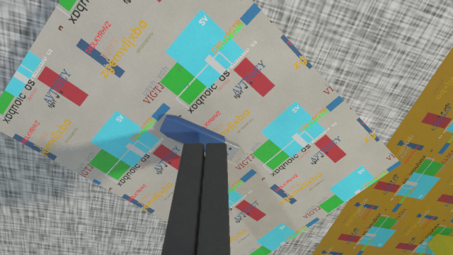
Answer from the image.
Compute the depth of the spot at pixel (272, 139) in camera coordinates. Report lengths in cm.
19.6 centimeters.
What is the Euclidean distance from the gripper fingertips to the book at (205, 79)? Report lengths in cm.
4.8 centimeters.
For the USB stick at (195, 134), what's the left/right correction for the gripper? Report lengths in cm.
0.8 centimeters left.
